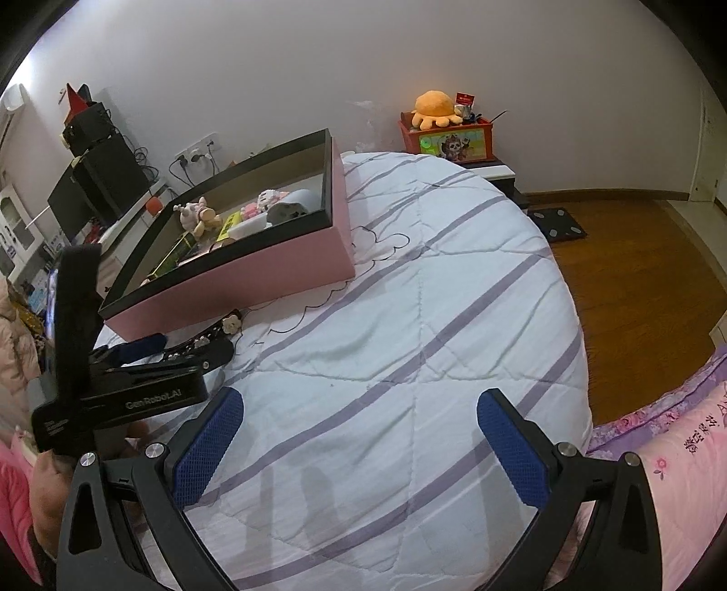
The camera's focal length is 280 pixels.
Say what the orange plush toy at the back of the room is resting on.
The orange plush toy is sitting on top of a small red box with a cartoon picture on its front.

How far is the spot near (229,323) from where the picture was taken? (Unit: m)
0.203

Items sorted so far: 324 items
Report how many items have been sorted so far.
So far, 324 items have been sorted.

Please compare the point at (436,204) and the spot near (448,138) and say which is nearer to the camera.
point at (436,204)

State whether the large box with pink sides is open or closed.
The large box with pink sides is open at the top.

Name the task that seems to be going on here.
Putting toys and small items in a box

